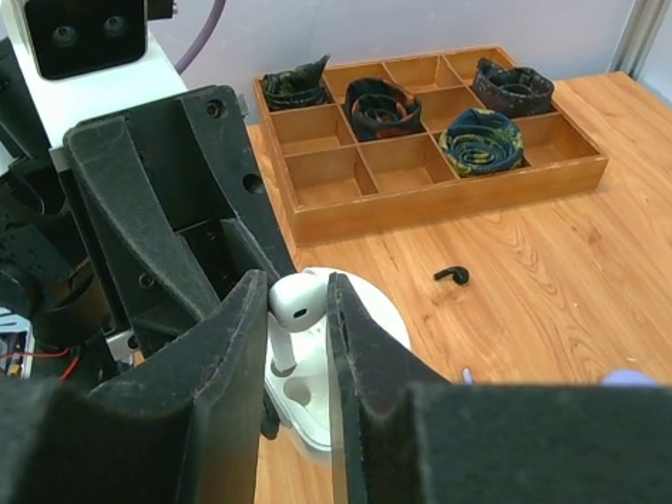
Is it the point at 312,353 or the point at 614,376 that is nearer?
the point at 312,353

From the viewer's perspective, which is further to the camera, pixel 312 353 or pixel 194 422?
pixel 312 353

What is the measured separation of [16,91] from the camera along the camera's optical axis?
25.2 cm

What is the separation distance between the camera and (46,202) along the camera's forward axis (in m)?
0.307

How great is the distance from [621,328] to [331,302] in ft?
1.501

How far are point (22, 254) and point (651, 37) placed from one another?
2.786 feet

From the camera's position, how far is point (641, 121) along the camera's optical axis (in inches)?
28.55

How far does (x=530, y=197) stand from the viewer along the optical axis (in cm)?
60.3

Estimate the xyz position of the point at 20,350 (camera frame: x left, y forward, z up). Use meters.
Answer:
(0.272, 0.474, -0.085)

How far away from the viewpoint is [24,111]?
256 millimetres

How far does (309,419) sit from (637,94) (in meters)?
0.799

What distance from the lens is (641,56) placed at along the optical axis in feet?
2.651

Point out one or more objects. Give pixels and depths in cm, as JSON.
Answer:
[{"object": "black earbud", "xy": [456, 275], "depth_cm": 53.4}, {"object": "white earbud", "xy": [301, 301], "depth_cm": 14.3}, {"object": "case", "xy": [311, 412], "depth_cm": 15.2}]

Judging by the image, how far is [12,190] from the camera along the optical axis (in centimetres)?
30.5

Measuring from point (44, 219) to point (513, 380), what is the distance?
37.0cm

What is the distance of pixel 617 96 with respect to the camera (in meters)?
0.766

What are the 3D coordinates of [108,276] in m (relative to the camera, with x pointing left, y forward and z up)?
(0.090, 0.218, -0.010)

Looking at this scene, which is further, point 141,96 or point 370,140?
point 370,140
